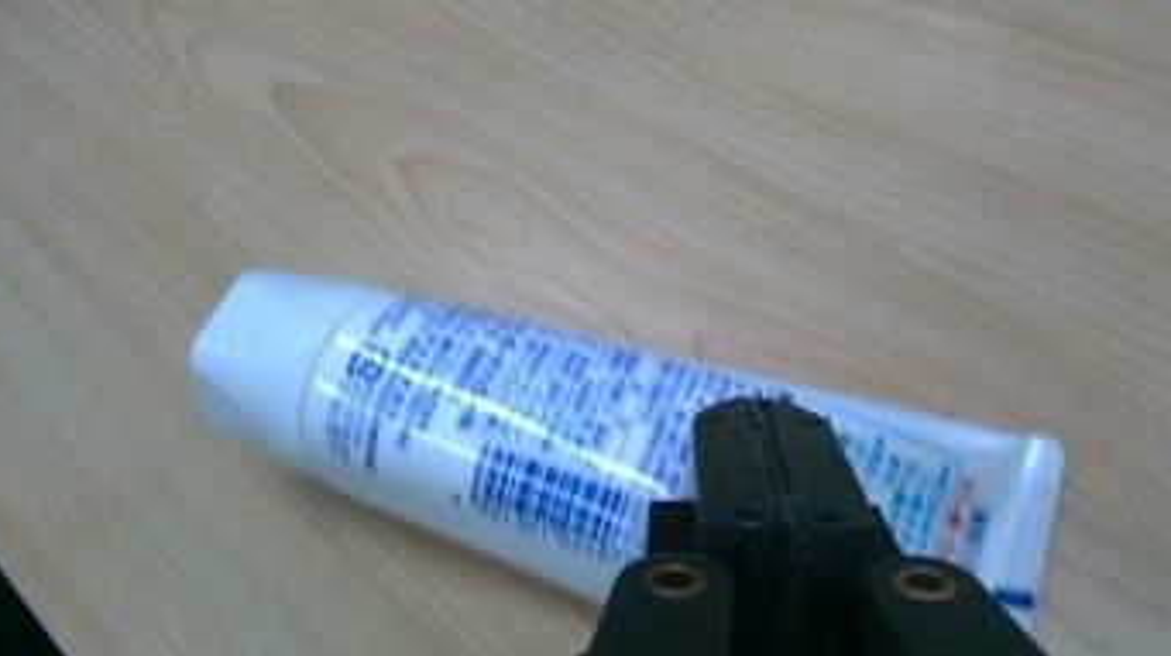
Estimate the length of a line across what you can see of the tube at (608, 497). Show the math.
Actual span ≈ 4.5 cm
Edge pixels: (587, 597), (641, 352)
Span in the image = √((641 − 587)² + (597 − 352)²) = 251 px
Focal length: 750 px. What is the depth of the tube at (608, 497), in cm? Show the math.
Depth = focal length × actual span ÷ span in the image = 750 × 4.5 ÷ 251 = 13.4 cm
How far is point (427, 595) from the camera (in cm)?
14.8
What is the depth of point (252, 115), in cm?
21.2
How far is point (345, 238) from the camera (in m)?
0.189
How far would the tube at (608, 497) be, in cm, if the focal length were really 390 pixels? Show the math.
Depth = focal length × actual span ÷ span in the image = 390 × 4.5 ÷ 251 = 7.0 cm
